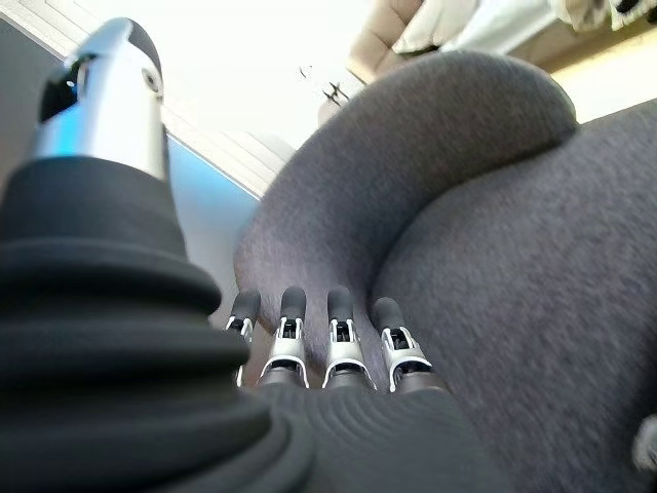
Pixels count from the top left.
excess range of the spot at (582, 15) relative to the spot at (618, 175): 57cm
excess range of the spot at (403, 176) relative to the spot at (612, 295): 50cm
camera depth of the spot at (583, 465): 32cm
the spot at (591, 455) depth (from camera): 32cm
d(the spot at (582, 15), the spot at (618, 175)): 93cm
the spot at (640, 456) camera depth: 30cm
